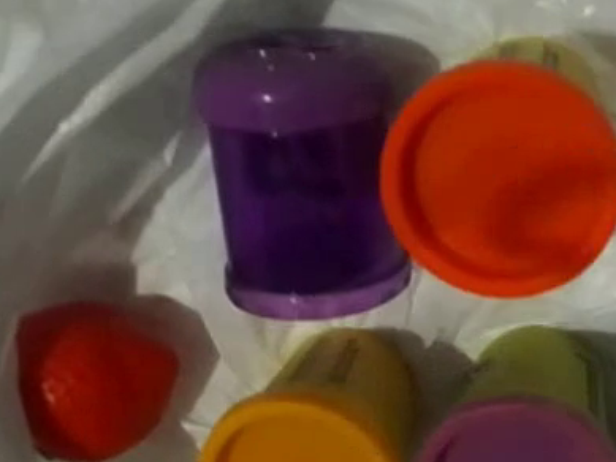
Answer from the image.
Q: What is the depth value of pixel 391,418?
A. 55.3 centimetres B. 28.6 centimetres C. 14.8 centimetres
A: B
Q: Determine the distance from pixel 257,57 to pixel 391,418.
A. 17.9 centimetres B. 9.1 centimetres C. 4.6 centimetres D. 35.4 centimetres
A: B
Q: How far does pixel 165,119 lie from the point of view of this shot?
A. 56.4 centimetres B. 29.2 centimetres
A: B
Q: Measure the straight-line distance from pixel 197,358 to pixel 363,211.
A. 8.4 centimetres B. 2.2 centimetres C. 4.3 centimetres D. 1.1 centimetres
A: A
Q: Depth check: which is nearer the camera, pixel 186,393 or pixel 257,57?
A. pixel 257,57 B. pixel 186,393
A: A
Q: Depth estimate for pixel 363,211, please.
A. 27.3 centimetres B. 46.1 centimetres C. 77.8 centimetres
A: A
Q: Range to pixel 160,196?
A. 31.4 centimetres B. 55.8 centimetres
A: A
